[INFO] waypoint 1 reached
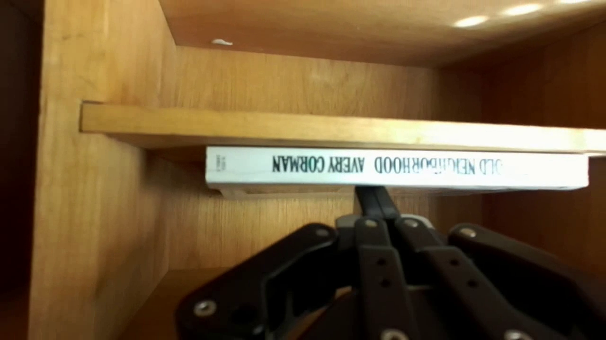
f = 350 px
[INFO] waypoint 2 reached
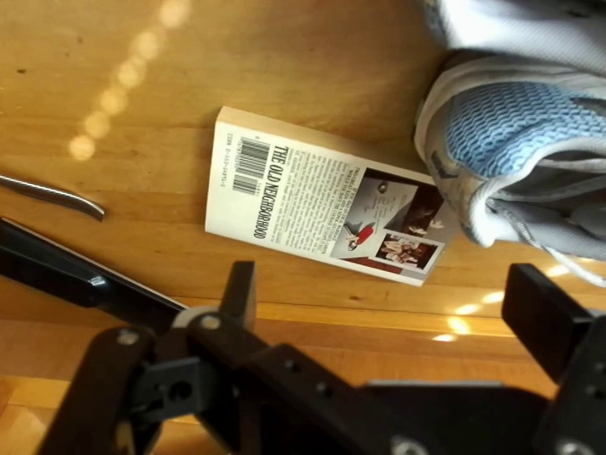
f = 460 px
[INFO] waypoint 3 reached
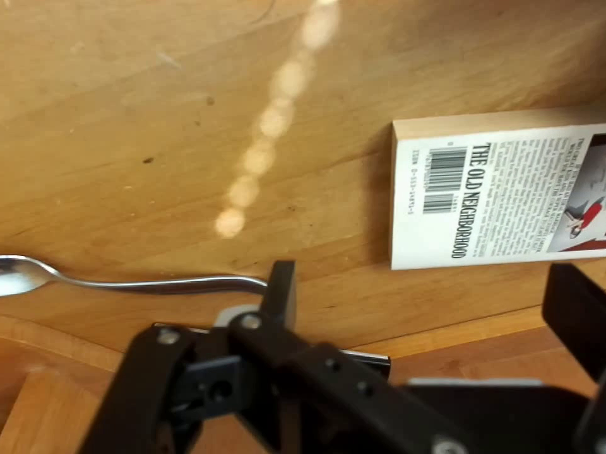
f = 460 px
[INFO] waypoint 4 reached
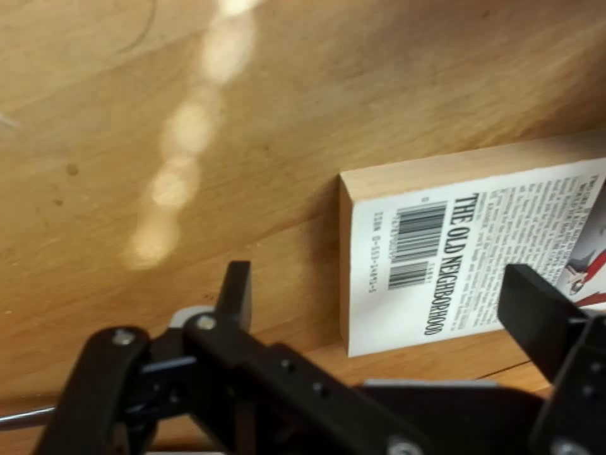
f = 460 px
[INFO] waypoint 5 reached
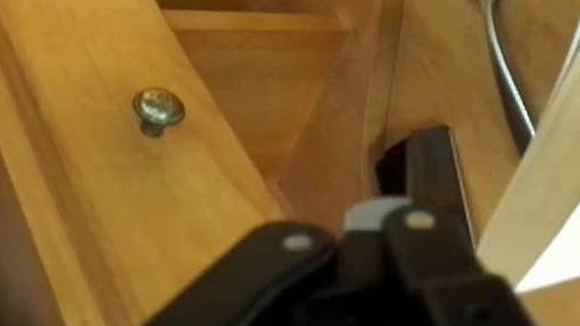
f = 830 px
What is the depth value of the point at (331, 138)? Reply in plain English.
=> 55.3cm, roughly.
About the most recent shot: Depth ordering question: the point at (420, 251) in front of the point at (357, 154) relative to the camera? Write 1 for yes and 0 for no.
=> 1
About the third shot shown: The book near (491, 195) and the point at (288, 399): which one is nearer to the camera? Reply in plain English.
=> The point at (288, 399), I think.
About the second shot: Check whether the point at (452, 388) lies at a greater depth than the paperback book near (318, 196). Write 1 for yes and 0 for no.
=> 0
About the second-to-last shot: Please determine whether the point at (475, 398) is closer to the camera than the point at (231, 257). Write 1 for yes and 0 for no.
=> 1
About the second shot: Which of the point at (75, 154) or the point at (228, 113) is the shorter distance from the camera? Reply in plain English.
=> Closer: the point at (228, 113)
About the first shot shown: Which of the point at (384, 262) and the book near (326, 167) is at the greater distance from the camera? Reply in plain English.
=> The book near (326, 167) is deeper.
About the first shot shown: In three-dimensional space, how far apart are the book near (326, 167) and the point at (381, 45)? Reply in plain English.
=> My estimate is 14.7cm.
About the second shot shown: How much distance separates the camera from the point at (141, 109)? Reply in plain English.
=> The depth is 31.2cm.
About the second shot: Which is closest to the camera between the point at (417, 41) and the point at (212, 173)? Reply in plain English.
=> The point at (417, 41), by the look of it.
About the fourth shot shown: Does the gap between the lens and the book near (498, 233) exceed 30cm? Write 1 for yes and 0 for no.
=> 0
